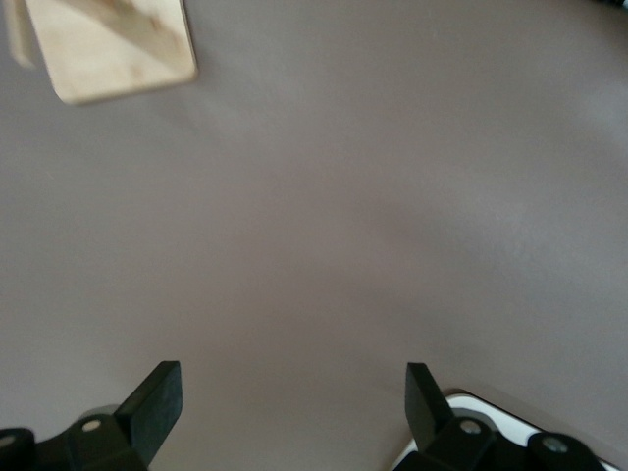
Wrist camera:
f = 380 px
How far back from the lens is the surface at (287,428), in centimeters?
~52.2cm.
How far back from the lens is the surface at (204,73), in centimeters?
~41.9cm.
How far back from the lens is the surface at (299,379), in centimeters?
~50.4cm.
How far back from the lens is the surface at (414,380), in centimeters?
~13.6cm.
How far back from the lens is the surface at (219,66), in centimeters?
~41.6cm.
